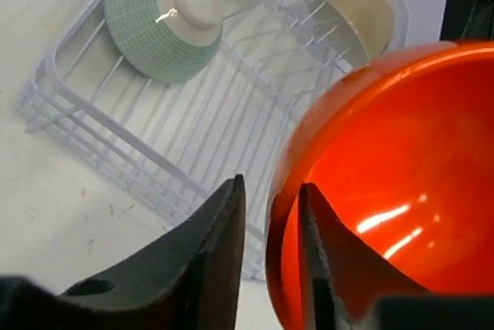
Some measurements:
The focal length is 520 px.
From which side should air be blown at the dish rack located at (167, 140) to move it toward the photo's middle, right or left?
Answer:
left
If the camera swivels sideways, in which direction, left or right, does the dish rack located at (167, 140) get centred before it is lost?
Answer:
left
